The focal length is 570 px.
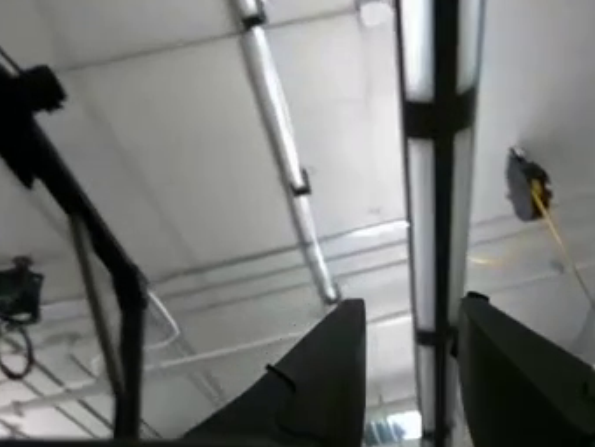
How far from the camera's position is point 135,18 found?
5.379 feet

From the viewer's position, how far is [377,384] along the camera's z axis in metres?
3.85

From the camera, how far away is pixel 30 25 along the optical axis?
1.62 metres

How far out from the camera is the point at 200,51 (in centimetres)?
175.1

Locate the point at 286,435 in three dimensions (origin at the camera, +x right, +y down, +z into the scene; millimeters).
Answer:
(-1, 22, 60)

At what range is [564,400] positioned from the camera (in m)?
0.06

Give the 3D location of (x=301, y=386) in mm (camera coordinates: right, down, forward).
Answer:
(1, 20, 69)

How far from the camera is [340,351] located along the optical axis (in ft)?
0.26

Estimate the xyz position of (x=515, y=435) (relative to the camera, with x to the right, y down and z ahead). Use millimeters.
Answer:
(29, 29, 73)

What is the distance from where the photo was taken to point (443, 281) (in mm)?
1848

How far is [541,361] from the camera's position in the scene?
73mm

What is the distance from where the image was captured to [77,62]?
5.649ft
